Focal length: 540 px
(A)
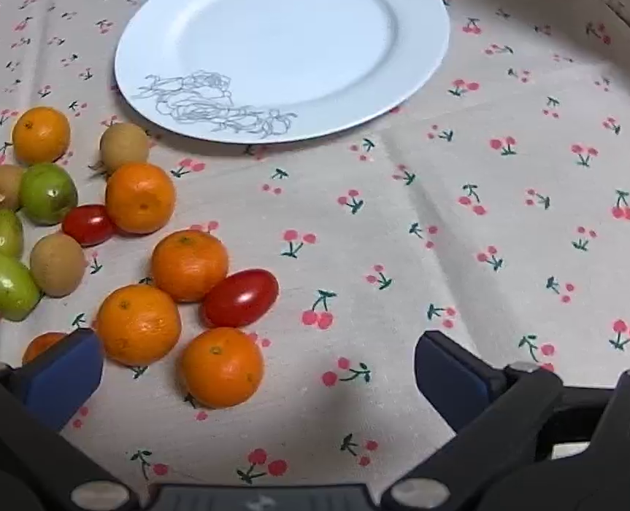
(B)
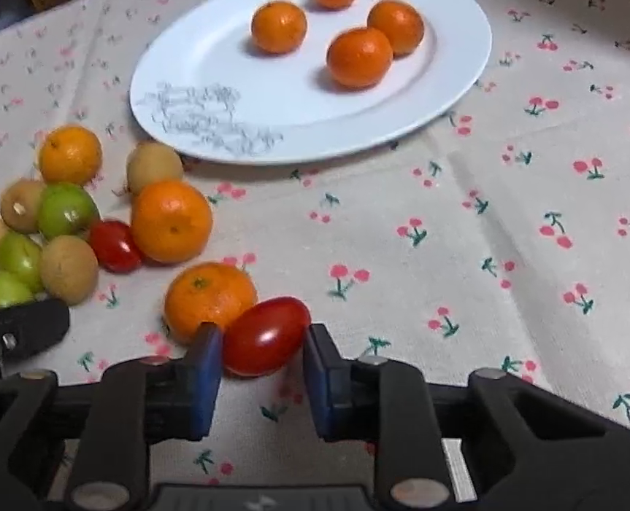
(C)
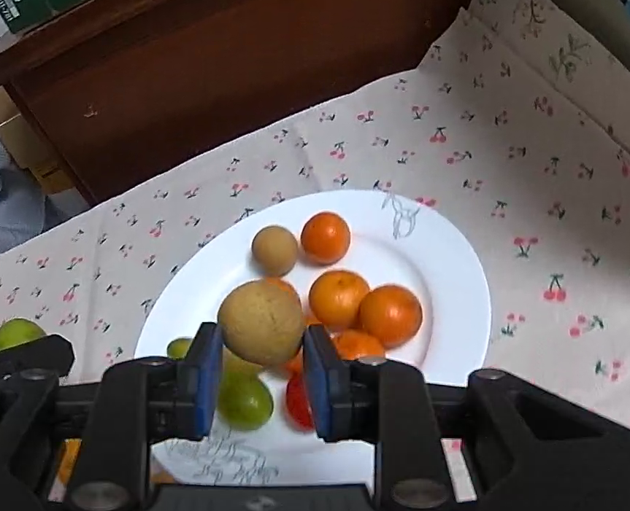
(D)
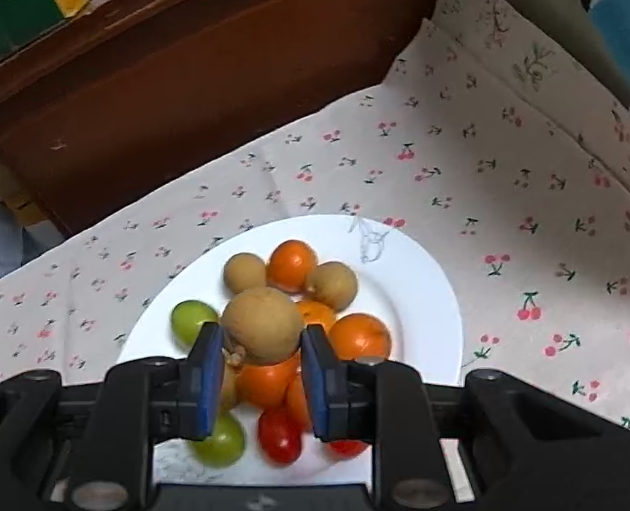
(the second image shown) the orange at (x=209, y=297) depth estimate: 17.5 centimetres
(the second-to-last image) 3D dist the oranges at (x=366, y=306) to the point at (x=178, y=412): 17.9 centimetres
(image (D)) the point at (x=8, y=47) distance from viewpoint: 37.6 centimetres
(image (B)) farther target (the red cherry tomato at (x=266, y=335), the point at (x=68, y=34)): the point at (x=68, y=34)
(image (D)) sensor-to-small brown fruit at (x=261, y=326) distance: 14.7 centimetres
